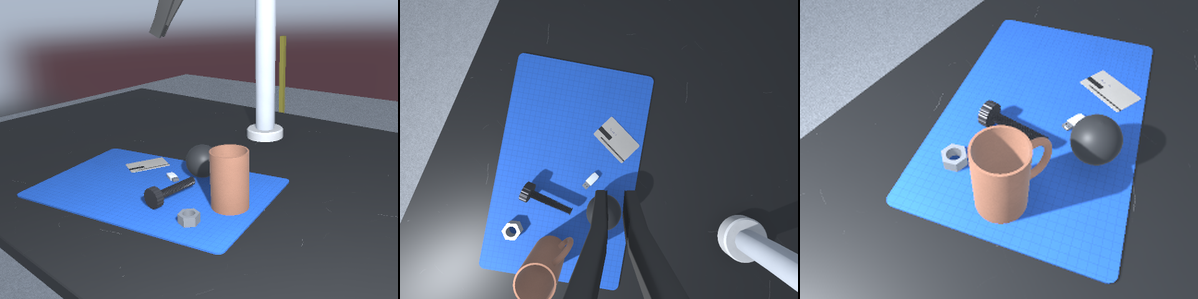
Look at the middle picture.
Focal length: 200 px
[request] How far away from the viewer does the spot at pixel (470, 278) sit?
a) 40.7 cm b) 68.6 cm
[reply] a
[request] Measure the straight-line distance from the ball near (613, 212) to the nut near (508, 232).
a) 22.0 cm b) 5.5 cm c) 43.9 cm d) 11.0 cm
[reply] a
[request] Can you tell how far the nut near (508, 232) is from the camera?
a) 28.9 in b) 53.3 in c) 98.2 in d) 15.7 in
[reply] d
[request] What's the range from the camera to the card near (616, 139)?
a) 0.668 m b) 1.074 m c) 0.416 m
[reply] c
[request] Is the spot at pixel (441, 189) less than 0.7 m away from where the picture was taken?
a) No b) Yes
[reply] b
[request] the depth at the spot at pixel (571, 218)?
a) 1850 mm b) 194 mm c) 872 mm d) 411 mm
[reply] d
